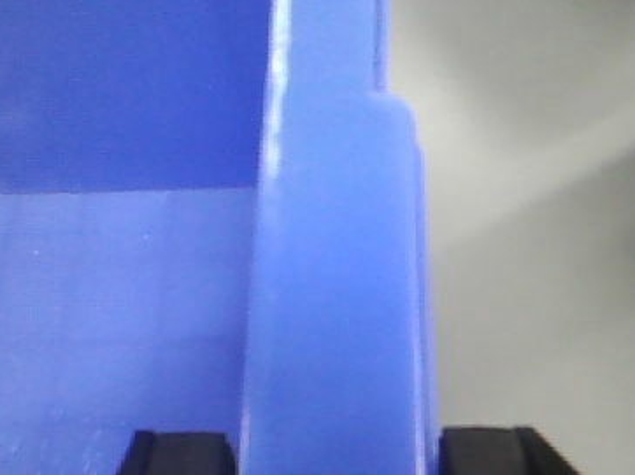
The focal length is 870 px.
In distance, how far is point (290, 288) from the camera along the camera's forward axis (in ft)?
0.37

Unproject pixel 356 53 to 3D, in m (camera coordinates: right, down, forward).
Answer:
(0.006, -0.029, 0.139)

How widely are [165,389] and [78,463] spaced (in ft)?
0.11

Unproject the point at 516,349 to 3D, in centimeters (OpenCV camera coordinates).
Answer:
(24.0, 13.6, 104.4)

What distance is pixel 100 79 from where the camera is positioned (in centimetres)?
26.8

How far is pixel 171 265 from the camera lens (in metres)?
0.31

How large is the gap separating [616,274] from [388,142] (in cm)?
99.8

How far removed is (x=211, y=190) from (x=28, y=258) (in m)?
0.07

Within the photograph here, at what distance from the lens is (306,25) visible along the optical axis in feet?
0.47

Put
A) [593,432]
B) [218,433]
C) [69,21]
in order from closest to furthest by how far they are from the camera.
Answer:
1. [218,433]
2. [69,21]
3. [593,432]

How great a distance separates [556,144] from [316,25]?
1.06 metres

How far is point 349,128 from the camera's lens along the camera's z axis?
13.0 centimetres

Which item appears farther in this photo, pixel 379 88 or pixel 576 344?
pixel 576 344

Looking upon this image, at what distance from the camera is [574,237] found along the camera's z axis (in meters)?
1.09

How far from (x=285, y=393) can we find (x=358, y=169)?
36 millimetres

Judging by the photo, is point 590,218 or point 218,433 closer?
point 218,433

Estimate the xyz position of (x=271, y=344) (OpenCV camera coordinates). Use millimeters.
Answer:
(-6, 13, 109)

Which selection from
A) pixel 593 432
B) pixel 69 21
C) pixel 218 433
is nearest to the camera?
pixel 218 433

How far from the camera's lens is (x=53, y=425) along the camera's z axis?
278mm

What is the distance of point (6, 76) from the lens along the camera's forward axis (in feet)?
0.87

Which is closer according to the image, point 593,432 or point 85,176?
point 85,176

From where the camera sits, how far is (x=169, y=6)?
0.803 ft

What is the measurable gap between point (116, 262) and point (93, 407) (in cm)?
5.5
